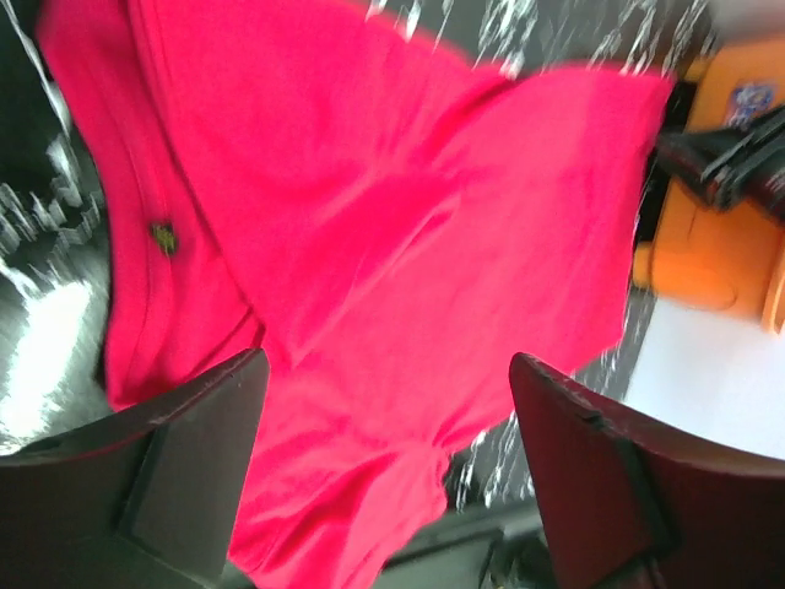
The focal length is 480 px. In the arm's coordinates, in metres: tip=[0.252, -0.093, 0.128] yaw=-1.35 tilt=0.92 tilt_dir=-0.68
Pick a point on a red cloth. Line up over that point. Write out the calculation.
Red cloth: at (418, 215)
Where the gripper would land: (204, 274)
Offset right in the image ≈ 0.135 m
Offset up in the image ≈ 0.016 m
Image right, in the arm's axes = (cos(yaw), sin(yaw)) = (cos(-1.35), sin(-1.35)) = (0.219, -0.976)
Image up, in the arm's axes = (-sin(yaw), cos(yaw)) = (0.976, 0.219)
Move = offset right × image right + offset up × image up = 0.135 × (0.219, -0.976) + 0.016 × (0.976, 0.219) = (0.045, -0.128) m
New position = tip + move = (0.252, -0.093) + (0.045, -0.128) = (0.297, -0.221) m
Length of the move = √(0.045² + (-0.128)²) = 0.136 m
Lined up before the move (within 0.02 m)? 0.136 ≥ 0.02, so no
